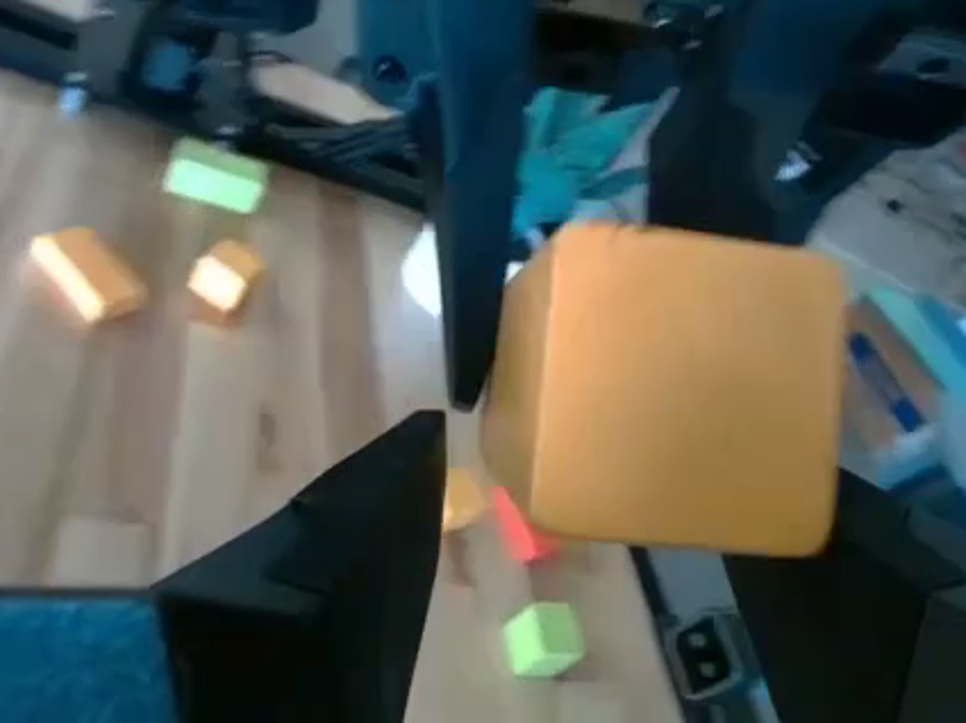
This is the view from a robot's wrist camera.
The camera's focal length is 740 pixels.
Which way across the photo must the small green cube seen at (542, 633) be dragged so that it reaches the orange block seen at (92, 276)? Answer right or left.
Left
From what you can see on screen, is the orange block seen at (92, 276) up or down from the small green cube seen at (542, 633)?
Up
